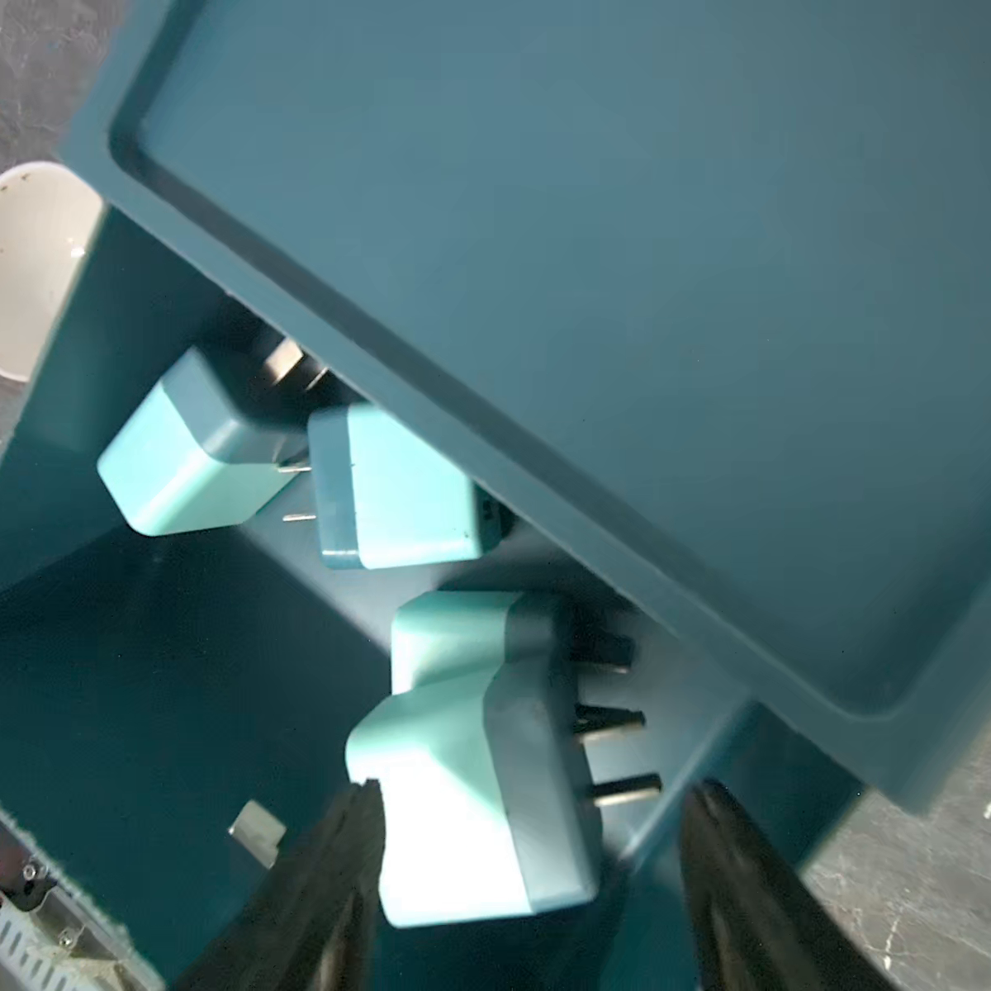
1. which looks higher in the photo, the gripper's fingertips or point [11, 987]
The gripper's fingertips
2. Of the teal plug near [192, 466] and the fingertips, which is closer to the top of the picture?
The teal plug near [192, 466]
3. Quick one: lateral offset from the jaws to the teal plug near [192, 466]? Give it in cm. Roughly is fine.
Left by 9 centimetres
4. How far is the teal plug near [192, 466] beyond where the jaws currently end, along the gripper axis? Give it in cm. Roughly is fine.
6 centimetres
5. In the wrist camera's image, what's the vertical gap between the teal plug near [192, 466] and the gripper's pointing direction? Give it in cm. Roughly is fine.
Up by 3 centimetres
